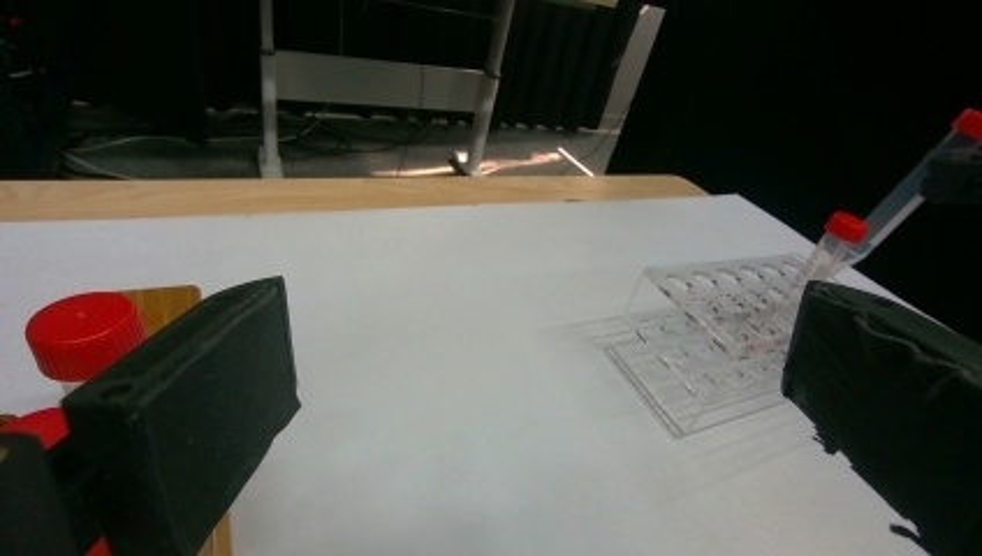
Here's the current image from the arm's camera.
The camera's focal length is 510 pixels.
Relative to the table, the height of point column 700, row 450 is 0.0 inches.
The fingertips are 6.1 inches off the table.
